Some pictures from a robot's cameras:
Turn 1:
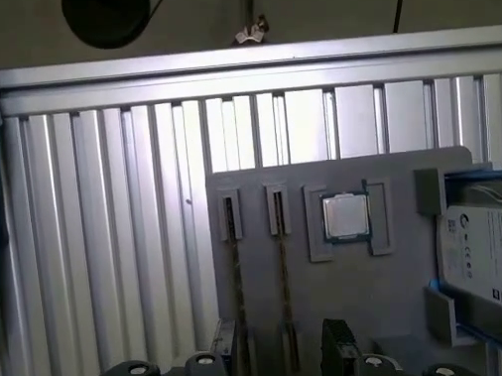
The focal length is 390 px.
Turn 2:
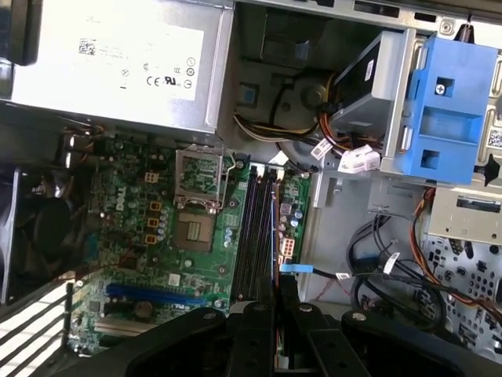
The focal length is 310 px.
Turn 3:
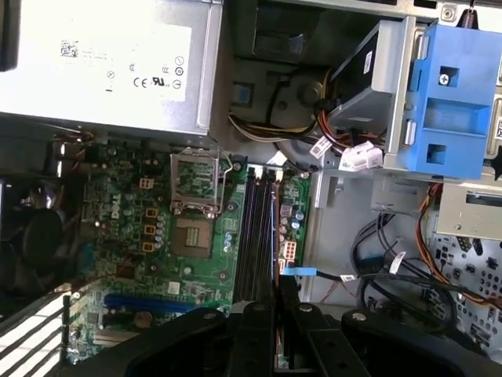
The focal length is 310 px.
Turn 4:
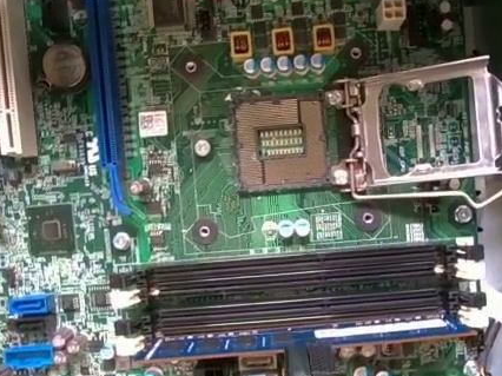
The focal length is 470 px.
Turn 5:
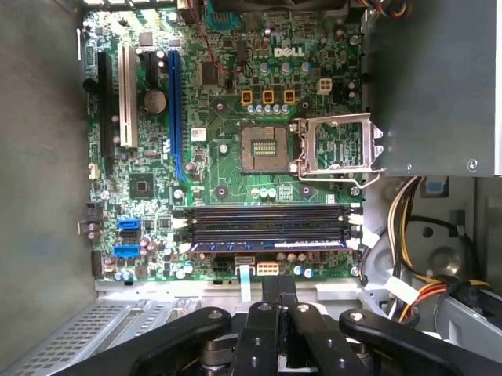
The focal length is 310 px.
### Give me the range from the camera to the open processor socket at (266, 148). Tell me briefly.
About 274 mm from the camera.

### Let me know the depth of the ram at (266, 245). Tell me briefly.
259 mm.

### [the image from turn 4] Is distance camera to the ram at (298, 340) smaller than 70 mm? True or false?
false

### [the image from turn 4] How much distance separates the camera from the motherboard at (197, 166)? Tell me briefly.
It's roughly 216 mm from the lens.

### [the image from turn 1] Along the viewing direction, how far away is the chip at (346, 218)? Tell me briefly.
292 mm or so.

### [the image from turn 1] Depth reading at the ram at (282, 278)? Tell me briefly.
Looks like 302 mm.

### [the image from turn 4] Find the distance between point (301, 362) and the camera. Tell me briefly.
154 mm, roughly.

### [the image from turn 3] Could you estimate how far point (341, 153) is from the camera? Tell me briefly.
310 mm, roughly.

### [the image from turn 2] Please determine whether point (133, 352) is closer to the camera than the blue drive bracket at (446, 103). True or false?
true

